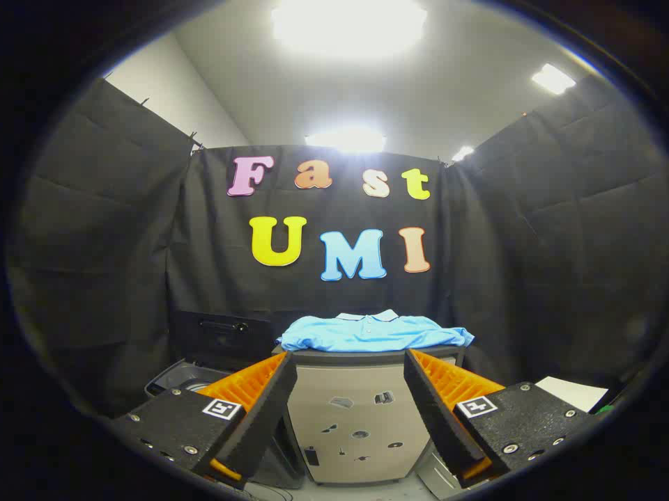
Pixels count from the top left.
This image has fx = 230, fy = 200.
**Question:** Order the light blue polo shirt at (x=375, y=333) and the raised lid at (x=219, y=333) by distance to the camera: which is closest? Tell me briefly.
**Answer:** Going with the light blue polo shirt.

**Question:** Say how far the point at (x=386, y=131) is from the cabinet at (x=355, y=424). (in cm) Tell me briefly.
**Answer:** ~348.2cm

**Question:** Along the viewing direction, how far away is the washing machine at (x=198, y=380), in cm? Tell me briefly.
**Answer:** 52.7cm.

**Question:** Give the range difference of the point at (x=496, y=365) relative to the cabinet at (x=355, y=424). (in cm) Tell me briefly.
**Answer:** 39.1cm, approximately.

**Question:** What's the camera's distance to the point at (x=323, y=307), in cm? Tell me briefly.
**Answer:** 117.6cm, roughly.

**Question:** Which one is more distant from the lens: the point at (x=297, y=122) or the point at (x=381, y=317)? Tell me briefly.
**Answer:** That's the point at (x=297, y=122).

